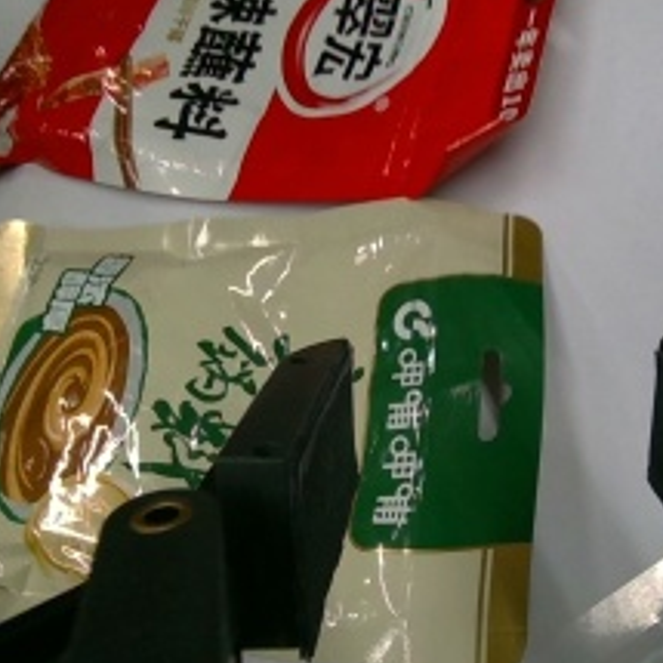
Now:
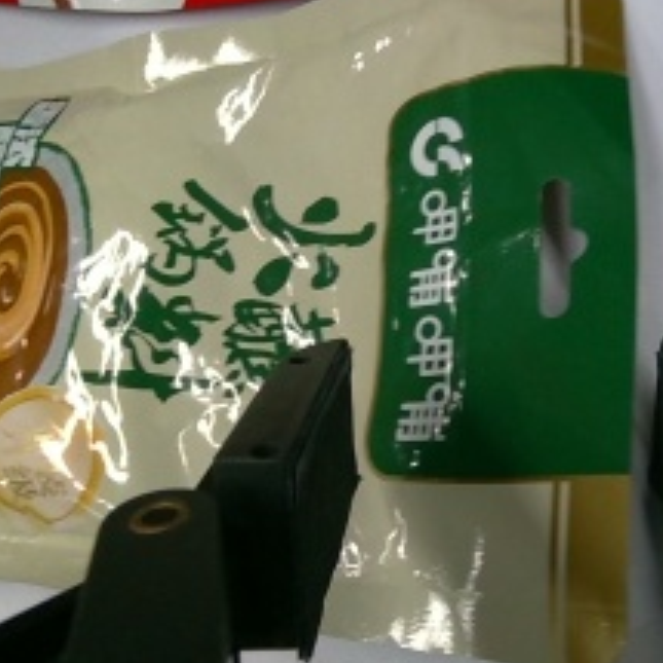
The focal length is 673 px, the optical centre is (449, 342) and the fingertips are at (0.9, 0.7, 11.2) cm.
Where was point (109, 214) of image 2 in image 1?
[163, 345]
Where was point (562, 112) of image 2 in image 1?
[498, 305]
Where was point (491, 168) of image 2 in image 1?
[449, 337]
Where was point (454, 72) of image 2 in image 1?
[427, 271]
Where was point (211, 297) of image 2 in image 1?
[237, 413]
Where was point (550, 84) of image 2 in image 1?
[491, 286]
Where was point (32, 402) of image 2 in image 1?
[87, 484]
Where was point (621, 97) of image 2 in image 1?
[537, 299]
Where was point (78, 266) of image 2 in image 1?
[135, 383]
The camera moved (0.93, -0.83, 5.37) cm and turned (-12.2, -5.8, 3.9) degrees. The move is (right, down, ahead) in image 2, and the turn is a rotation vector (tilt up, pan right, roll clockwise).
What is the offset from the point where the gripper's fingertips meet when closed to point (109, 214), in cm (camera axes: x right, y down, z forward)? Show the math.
Match in image 1: (163, 345)
Lens distortion: small
Without the rotation = (163, 345) rotated by (12.2, 5.8, -3.9) degrees = (232, 219)
Shift in x = 232 - 109 = 123 px
Pixels from centre = 232 - 449 = -217 px
Depth = (focal length * move right - pixels from centre * move ahead) / shift = (673 * 0.93 - (-217) * 5.37) / 123 = (625.89 - (-1165.29)) / 123 = 1791.18 / 123 = 14.6 cm
Right of the camera = (x - centre x) * depth / focal length = (109 - 449) * 14.6 / 673 = -7.4 cm
Down from the camera = (y - centre y) * depth / focal length = (214 - 342) * 14.6 / 673 = -2.8 cm
Offset = (right, down, depth) - fingertips = (-7.4, -2.8, 14.6) - (0.9, 0.7, 11.2) = (-8.3, -3.5, 3.4) cm
Is that point where the fingertips would close? no
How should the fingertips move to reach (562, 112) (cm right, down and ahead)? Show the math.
Match in image 1: (498, 305)
Lens distortion: small
Without the rotation = (498, 305) rotated by (12.2, 5.8, -3.9) degrees = (563, 150)
Shift in y = 150 - 112 = 38 px
Pixels from centre = 150 - 342 = -192 px
Depth = (focal length * move down - pixels from centre * move ahead) / shift = (673 * (-0.83) - (-192) * 5.37) / 38 = (-558.59 - (-1031.04)) / 38 = 472.45 / 38 = 12.4 cm
Right of the camera = (x - centre x) * depth / focal length = (562 - 449) * 12.4 / 673 = 2.1 cm
Down from the camera = (y - centre y) * depth / focal length = (112 - 342) * 12.4 / 673 = -4.2 cm
Offset = (right, down, depth) - fingertips = (2.1, -4.2, 12.4) - (0.9, 0.7, 11.2) = (1.2, -4.9, 1.2) cm
Is that point where the fingertips would close? no
